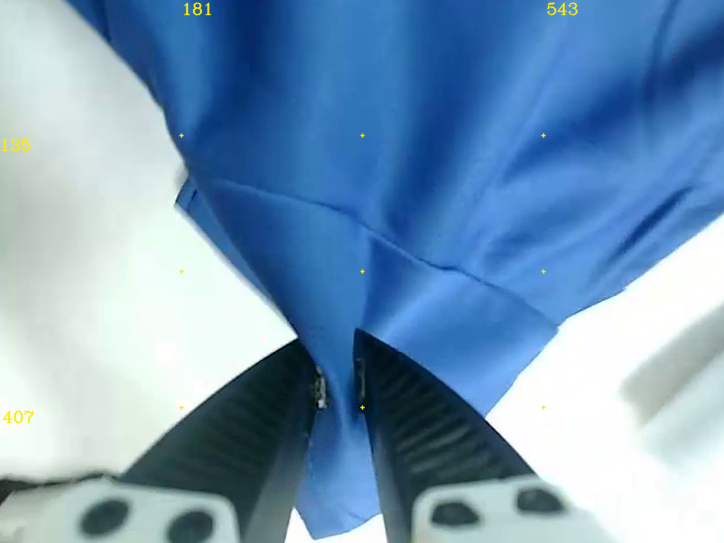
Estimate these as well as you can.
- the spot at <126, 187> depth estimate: 6.6 inches
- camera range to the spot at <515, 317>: 6.7 inches
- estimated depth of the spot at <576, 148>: 5.9 inches
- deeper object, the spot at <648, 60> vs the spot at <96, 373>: The spot at <96, 373>
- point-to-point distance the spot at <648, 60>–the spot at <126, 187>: 6.2 inches
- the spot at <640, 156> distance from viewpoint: 5.8 inches
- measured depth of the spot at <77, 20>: 5.8 inches
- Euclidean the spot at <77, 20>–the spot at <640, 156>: 6.4 inches
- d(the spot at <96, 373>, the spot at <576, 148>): 7.1 inches
